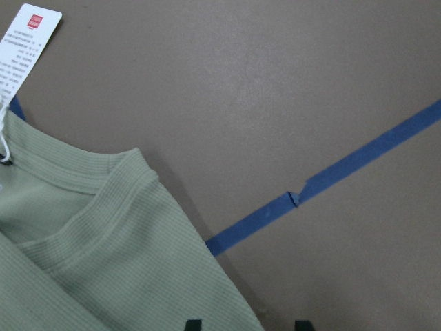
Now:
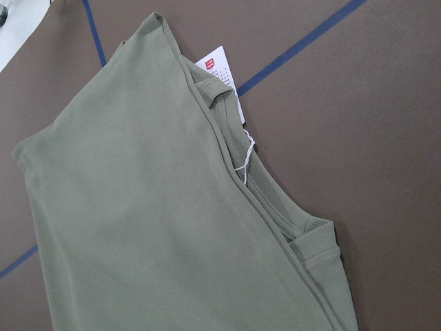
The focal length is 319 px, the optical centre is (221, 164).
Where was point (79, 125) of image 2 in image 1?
out of view
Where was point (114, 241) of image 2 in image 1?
out of view
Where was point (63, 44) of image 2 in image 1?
out of view
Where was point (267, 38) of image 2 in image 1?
[371, 86]
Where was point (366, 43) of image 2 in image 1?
out of view
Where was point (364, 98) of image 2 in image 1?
out of view
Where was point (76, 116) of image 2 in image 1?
out of view
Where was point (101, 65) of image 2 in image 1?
out of view
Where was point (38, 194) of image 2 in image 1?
out of view
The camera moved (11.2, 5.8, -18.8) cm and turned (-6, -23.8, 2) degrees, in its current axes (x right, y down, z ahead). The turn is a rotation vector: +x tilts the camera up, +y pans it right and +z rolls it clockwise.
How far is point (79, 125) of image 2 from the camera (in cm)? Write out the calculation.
Same point in image 1: out of view, so can't triangulate
Depth by eye: about 45.9 cm
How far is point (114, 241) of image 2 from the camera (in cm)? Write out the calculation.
Same point in image 1: out of view, so can't triangulate
Depth by eye: about 37.1 cm
